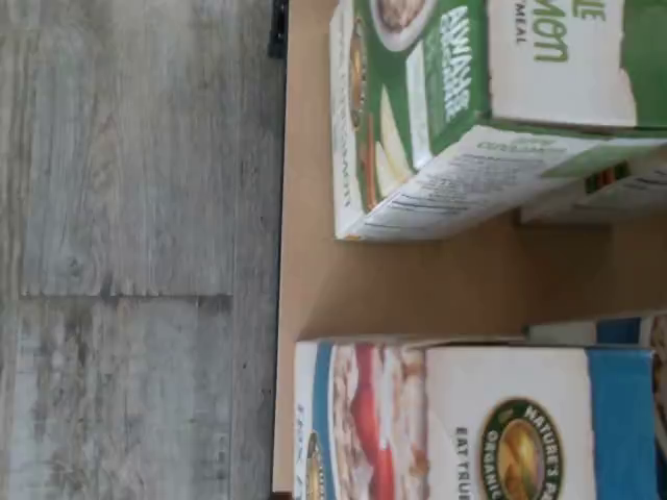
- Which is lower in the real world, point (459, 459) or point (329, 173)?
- point (329, 173)
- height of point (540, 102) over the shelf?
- about 8.0 inches
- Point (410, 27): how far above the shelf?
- about 6.3 inches
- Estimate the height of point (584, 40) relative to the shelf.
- about 7.9 inches
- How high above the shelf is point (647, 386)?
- about 7.8 inches
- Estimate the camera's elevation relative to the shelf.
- about 13.7 inches
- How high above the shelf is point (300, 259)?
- about 0.0 inches
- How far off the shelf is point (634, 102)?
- about 7.9 inches
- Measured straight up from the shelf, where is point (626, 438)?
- about 7.9 inches
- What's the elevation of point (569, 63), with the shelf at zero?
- about 7.9 inches
